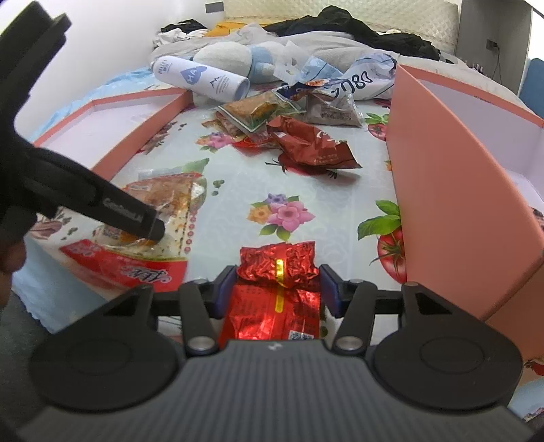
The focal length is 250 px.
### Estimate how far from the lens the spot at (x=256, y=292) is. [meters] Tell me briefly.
The spot at (x=256, y=292) has a depth from the camera of 0.134 m.

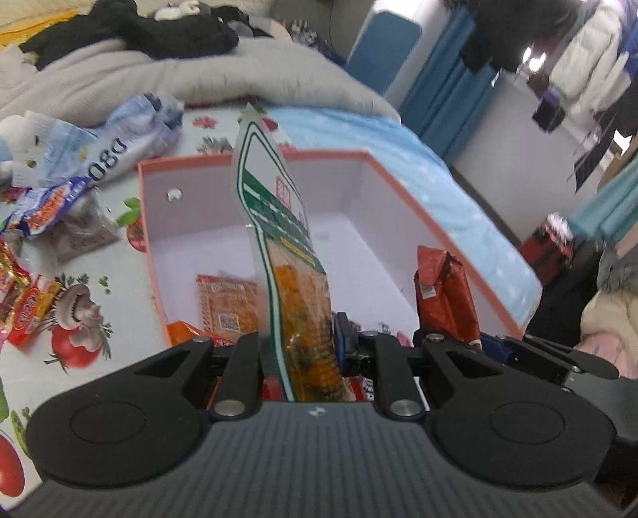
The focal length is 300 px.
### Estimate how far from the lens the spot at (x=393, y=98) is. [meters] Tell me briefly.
The spot at (x=393, y=98) has a depth from the camera of 2.065 m.

